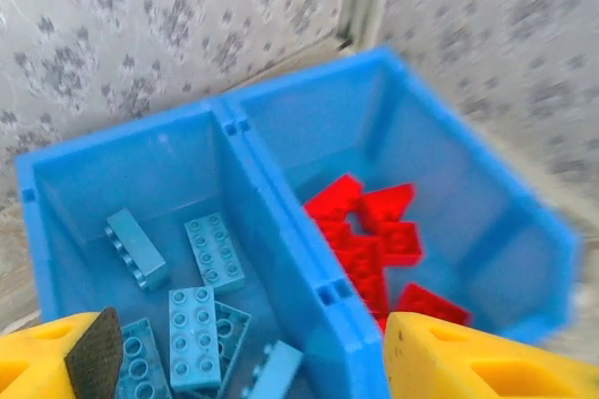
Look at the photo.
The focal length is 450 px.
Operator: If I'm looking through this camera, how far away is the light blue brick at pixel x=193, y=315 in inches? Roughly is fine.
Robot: 12
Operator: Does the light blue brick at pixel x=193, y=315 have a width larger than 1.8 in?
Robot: No
